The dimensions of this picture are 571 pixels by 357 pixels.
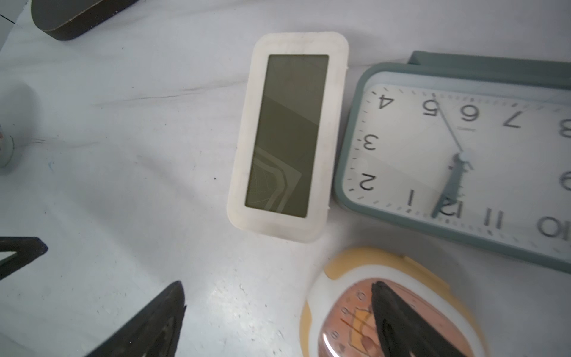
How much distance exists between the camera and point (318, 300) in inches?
5.28

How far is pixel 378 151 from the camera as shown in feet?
0.461

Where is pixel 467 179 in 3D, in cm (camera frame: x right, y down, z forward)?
(11.9, 0.1, 12.5)

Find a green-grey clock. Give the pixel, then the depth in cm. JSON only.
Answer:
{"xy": [457, 154], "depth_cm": 12.9}

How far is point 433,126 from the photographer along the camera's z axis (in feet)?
0.439

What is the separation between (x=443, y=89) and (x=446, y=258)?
113 mm

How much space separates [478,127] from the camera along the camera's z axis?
0.417 feet

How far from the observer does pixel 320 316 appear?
0.130 metres

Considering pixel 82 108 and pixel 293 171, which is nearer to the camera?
pixel 293 171

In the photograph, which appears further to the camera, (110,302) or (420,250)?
(110,302)

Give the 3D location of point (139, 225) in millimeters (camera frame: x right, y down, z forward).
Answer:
(-151, 48, 218)

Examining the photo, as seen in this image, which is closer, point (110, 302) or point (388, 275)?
point (388, 275)

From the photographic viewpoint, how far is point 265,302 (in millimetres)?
176

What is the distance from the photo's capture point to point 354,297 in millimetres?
129

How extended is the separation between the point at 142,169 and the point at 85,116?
4.75 inches

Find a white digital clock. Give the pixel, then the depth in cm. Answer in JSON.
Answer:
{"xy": [287, 136], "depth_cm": 14.4}

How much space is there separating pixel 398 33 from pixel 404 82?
0.239 feet

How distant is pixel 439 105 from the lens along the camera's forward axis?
0.438ft

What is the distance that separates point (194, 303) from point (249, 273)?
0.063 metres
